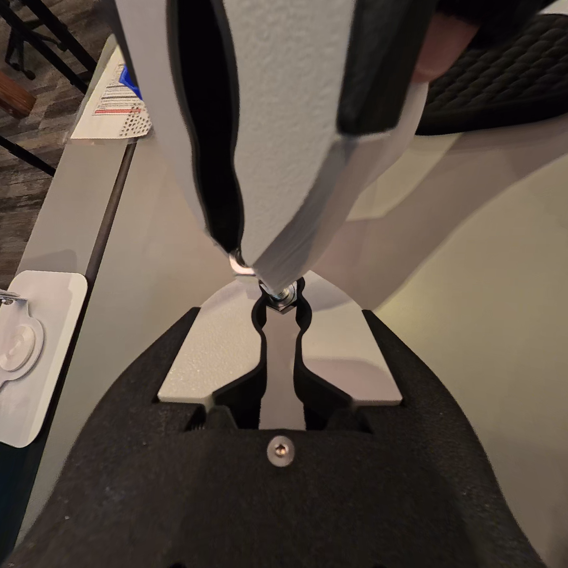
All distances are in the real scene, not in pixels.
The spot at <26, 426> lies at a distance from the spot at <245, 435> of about 42.7 centimeters.
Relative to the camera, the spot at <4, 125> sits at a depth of 211.8 centimeters.
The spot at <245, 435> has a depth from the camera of 5.2 centimeters.
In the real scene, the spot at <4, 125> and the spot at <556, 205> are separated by 358.4 centimeters, point to point.
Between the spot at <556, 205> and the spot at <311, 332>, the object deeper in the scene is the spot at <556, 205>.
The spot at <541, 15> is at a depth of 25.1 centimeters.
